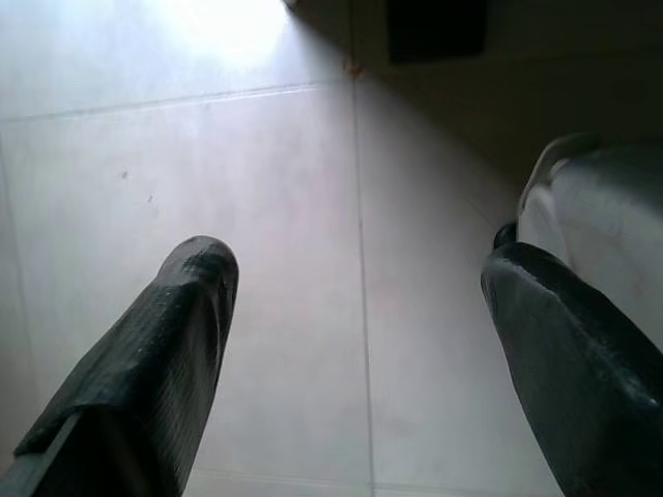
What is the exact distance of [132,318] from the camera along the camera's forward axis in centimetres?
6.6

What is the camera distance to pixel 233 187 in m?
0.62

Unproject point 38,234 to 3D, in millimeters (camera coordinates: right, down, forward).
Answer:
(-512, -25, 723)

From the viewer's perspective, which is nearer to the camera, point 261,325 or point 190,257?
point 190,257

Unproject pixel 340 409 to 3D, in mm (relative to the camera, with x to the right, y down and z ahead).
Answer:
(10, 239, 623)

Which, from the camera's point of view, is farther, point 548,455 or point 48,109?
point 48,109

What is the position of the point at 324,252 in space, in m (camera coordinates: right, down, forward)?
(-0.013, 0.005, 0.599)

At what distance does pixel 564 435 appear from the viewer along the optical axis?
0.230ft

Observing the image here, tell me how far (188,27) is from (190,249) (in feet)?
2.06

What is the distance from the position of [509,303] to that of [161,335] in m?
0.07

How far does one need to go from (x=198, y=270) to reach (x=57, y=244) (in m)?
0.78

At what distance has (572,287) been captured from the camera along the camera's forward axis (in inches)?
2.86

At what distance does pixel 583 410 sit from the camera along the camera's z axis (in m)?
0.07

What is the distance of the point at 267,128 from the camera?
0.60 metres

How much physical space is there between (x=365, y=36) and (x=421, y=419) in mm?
534

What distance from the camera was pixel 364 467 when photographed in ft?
2.05

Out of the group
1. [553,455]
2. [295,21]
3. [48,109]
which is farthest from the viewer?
[48,109]

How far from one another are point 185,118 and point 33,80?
0.28 metres

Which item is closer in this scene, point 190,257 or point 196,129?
point 190,257

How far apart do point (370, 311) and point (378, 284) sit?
0.134ft

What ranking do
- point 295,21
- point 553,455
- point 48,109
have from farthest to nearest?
point 48,109, point 295,21, point 553,455

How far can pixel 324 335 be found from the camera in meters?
0.61

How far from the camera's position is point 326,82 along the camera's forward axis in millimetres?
570
